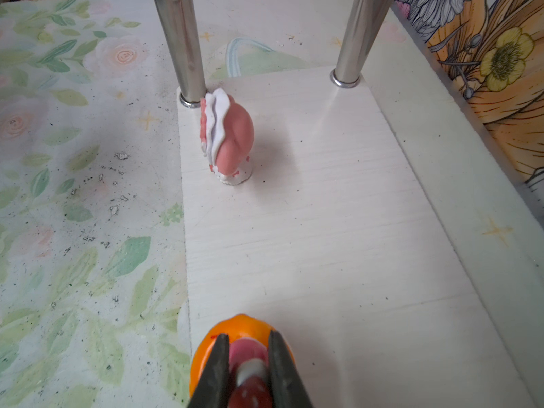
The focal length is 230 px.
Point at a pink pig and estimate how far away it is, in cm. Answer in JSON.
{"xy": [226, 123], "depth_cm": 14.4}
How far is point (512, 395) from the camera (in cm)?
13.6
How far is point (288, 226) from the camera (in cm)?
17.7
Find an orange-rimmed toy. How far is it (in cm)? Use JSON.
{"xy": [240, 326], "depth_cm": 11.4}
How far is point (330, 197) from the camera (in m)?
0.187
